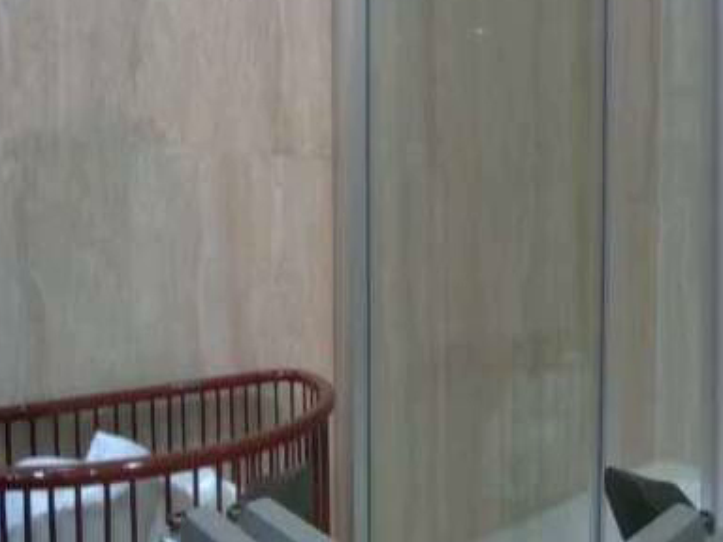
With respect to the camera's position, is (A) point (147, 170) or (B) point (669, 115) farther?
(A) point (147, 170)

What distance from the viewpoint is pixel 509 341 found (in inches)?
24.96

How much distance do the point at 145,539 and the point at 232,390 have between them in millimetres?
254

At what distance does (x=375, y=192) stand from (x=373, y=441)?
0.806 ft

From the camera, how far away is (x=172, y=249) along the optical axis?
2.373 feet

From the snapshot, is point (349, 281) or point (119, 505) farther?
point (349, 281)

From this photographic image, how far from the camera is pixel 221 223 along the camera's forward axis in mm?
754

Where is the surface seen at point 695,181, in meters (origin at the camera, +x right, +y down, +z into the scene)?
(0.284, -0.058, 0.492)

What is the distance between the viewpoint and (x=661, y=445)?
51.2 cm

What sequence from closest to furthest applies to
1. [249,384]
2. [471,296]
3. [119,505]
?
1. [119,505]
2. [471,296]
3. [249,384]

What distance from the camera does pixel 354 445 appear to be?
0.816 meters

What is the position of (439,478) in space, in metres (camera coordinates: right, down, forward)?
(0.095, 0.185, 0.723)

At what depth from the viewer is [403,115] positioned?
30.34 inches

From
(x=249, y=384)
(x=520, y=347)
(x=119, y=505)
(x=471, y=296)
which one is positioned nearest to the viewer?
(x=119, y=505)

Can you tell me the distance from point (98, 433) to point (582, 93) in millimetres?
540

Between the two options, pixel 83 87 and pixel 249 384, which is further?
pixel 249 384

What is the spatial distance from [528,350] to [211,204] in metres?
0.389

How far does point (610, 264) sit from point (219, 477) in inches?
14.28

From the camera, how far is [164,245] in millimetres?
720

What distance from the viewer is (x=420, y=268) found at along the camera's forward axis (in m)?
0.747

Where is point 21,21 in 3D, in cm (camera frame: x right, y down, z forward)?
(-33.0, -18.4, 64.3)

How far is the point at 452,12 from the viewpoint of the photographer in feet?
2.306

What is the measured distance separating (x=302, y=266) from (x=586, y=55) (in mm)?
411
